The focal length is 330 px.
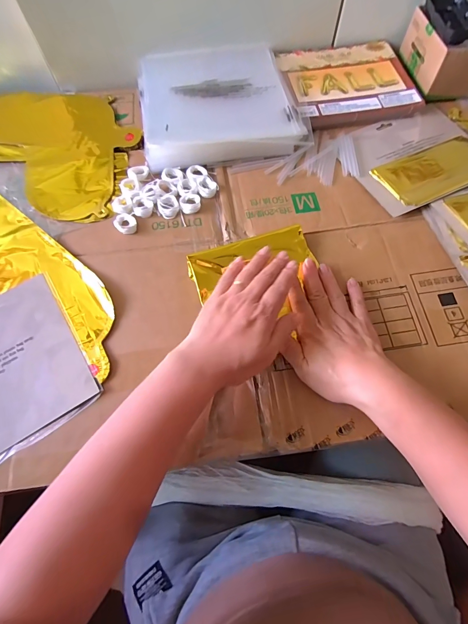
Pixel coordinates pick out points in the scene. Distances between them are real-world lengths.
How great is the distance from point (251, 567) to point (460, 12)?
78.3 cm

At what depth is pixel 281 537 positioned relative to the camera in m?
0.38

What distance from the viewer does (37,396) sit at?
34.5 cm

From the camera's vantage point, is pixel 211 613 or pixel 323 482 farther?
pixel 323 482

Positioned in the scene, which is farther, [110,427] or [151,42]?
[151,42]

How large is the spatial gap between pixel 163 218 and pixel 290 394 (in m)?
0.27

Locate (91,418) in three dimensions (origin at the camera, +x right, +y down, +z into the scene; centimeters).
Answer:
(-14.0, 10.5, 32.5)

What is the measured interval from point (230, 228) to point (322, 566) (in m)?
0.40

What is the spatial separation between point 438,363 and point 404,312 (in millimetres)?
64

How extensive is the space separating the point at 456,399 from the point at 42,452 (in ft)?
1.36

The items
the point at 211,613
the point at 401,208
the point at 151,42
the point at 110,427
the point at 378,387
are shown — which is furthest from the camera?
the point at 151,42

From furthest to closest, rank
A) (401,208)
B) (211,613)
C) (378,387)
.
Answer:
(401,208) → (211,613) → (378,387)

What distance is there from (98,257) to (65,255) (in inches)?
1.54

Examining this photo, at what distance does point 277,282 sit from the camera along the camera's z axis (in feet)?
1.08

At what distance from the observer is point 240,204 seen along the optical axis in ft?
1.45

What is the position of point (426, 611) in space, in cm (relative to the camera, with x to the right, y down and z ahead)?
(20.4, 31.8, 35.0)

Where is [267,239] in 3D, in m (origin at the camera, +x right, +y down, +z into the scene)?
(0.039, -0.085, 0.388)

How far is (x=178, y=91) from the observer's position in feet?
1.65

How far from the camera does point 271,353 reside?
0.31 metres

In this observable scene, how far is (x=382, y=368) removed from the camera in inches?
11.94

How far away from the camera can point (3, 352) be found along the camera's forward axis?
1.199ft

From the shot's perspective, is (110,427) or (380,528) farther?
(380,528)

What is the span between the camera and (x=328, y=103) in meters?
0.50
